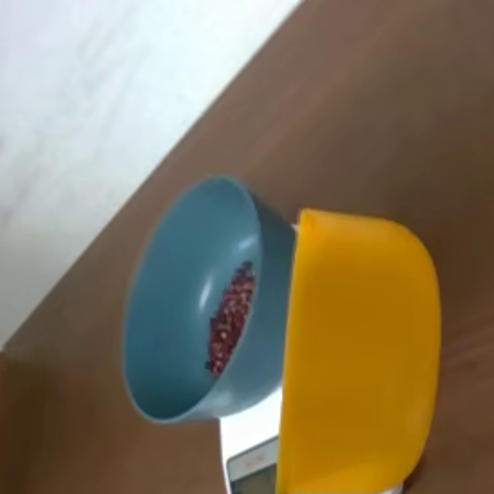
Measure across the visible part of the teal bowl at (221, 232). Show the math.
True size: about 16.1 cm
Edge pixels: (196, 418), (220, 177)
Apparent size = sqrt((220 - 196)^2 + (418 - 177)^2) = 242 px
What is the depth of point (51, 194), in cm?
77.3
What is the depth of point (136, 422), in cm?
62.0
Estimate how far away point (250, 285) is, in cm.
43.6
